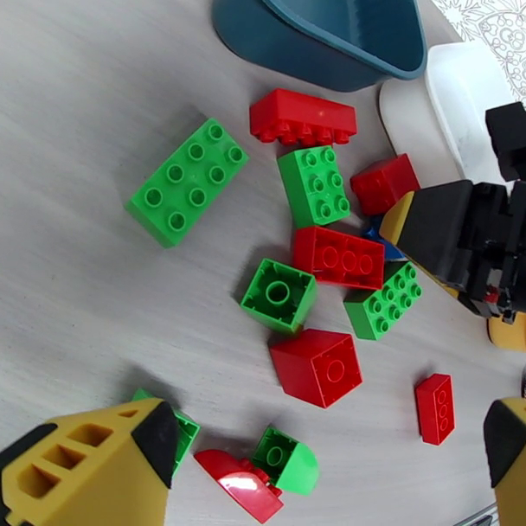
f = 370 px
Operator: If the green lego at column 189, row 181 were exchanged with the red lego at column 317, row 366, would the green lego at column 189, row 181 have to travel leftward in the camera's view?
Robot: No
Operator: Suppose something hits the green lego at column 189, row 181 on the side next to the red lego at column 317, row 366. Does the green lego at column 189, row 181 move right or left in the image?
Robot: Left
